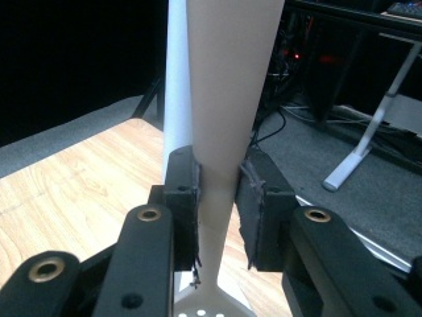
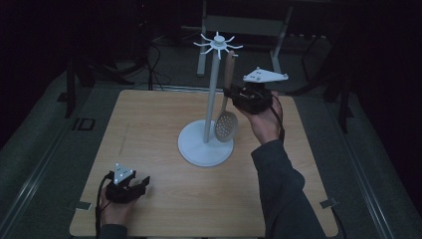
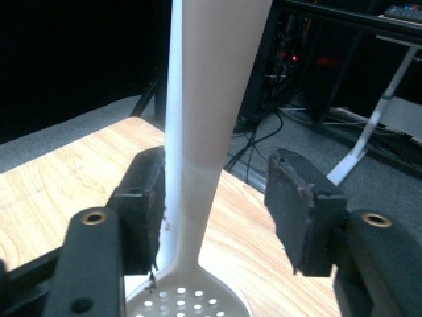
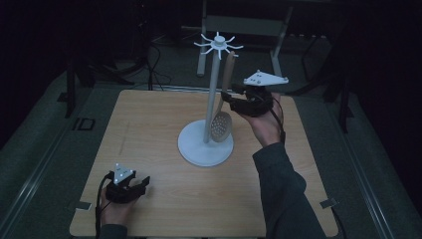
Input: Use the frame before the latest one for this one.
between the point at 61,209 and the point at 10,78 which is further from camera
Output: the point at 10,78
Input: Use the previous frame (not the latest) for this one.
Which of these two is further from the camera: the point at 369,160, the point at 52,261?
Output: the point at 369,160
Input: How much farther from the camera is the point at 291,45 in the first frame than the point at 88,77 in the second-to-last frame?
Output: 0.50 m
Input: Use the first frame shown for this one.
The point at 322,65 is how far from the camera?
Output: approximately 1.81 m
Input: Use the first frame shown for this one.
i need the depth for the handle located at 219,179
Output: approximately 0.09 m
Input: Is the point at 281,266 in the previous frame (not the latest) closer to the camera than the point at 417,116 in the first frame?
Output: yes
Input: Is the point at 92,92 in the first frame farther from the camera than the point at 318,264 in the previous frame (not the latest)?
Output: yes
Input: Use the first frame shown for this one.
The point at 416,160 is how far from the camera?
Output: approximately 1.72 m
